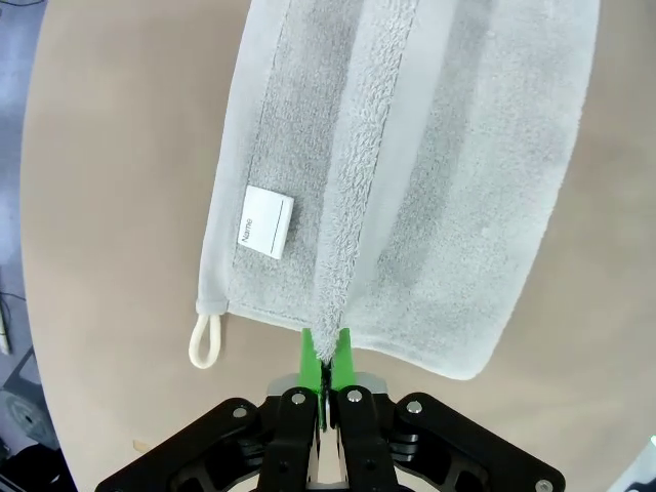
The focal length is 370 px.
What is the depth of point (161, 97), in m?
0.164
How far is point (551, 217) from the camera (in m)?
0.177
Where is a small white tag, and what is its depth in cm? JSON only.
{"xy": [270, 221], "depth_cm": 18.2}
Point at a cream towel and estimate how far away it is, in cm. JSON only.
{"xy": [431, 205], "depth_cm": 17.7}
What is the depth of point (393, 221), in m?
0.179
